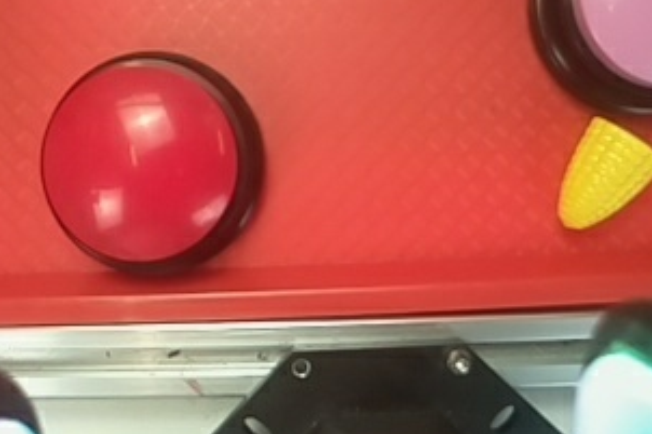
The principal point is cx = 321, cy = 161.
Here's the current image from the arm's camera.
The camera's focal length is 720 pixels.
Express the location of the corn relative to the camera as a 3D vector in mm, with the axes being x right, y down, z forward.
Answer:
(111, 5, 270)
